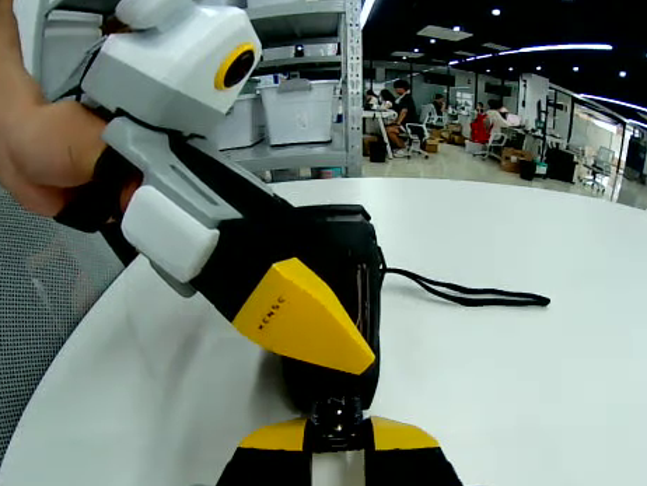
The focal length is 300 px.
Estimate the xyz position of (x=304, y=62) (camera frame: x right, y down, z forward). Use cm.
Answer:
(-15.2, -128.7, 182.5)

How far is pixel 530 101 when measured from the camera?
14.908ft

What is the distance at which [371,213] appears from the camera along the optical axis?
14.01 inches

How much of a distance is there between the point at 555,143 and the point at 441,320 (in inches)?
213.13

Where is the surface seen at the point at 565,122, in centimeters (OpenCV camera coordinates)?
(465.2, -261.7, 408.3)

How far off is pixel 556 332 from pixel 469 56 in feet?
22.866

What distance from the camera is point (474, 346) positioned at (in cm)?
15.9

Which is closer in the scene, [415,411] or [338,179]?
[415,411]

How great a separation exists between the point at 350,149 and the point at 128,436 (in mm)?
955

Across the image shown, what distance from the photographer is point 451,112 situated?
5.293 meters

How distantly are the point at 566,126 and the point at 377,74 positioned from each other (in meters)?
3.983

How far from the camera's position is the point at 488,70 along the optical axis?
494.1 centimetres

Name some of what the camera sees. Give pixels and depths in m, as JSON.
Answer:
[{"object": "black tape measure", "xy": [341, 269], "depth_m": 0.118}]

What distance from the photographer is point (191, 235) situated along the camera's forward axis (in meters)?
0.077

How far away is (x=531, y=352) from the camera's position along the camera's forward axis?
0.147m

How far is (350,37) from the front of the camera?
2.542 feet

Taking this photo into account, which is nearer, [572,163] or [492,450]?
[492,450]

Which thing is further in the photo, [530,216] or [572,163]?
[572,163]
